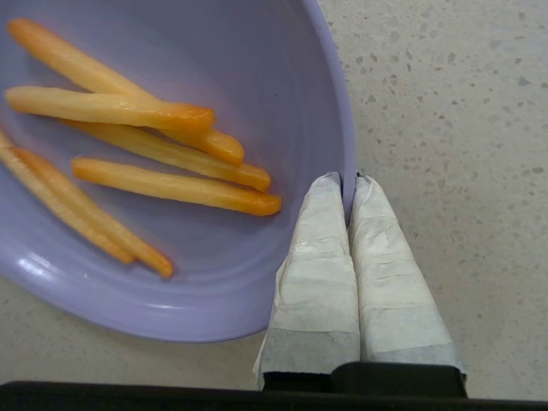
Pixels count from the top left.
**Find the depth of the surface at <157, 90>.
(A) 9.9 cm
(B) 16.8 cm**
B

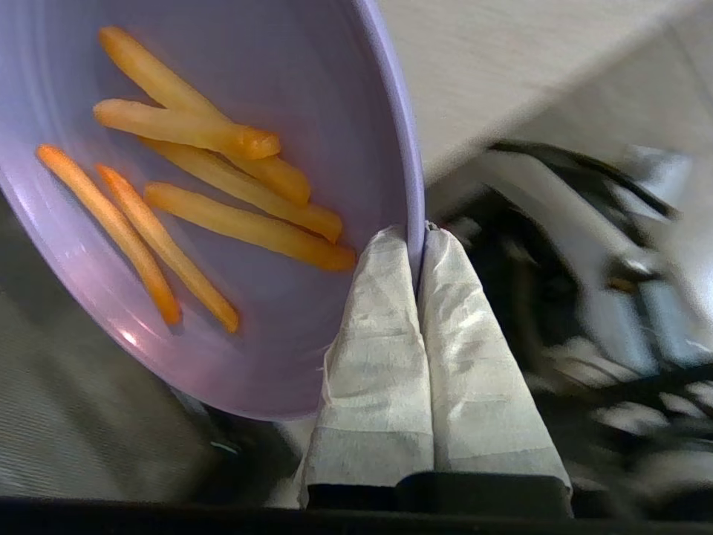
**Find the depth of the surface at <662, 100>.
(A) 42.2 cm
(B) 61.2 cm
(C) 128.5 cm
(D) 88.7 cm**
D

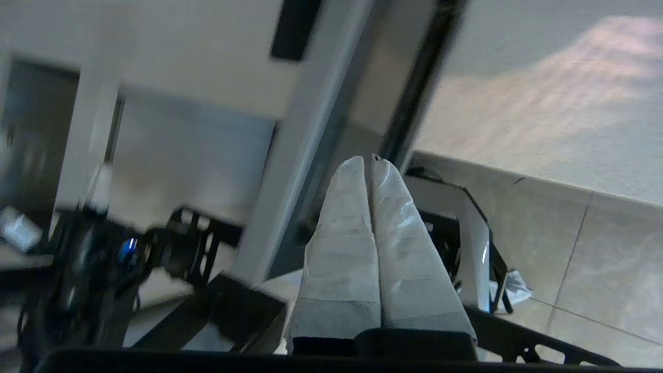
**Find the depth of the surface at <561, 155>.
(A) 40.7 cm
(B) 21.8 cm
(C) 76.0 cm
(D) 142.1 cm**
A

